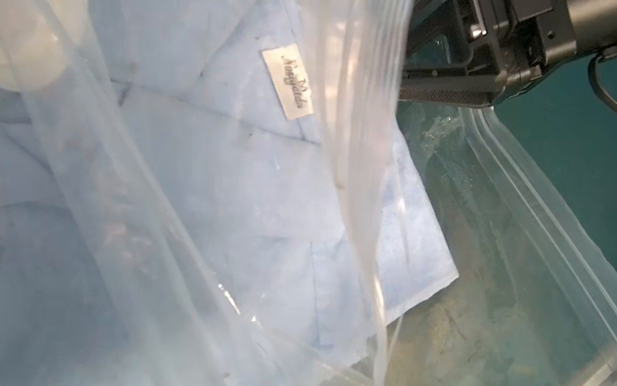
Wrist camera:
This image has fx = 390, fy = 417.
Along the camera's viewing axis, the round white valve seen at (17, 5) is 6 inches out.
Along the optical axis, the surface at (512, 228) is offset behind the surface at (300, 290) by 3 inches.
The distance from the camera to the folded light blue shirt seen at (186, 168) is 7 inches.
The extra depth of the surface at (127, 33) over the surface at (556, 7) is 1 inch.
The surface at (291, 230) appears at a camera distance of 7 inches.
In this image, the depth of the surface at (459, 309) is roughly 10 inches.
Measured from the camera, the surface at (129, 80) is 7 inches away.
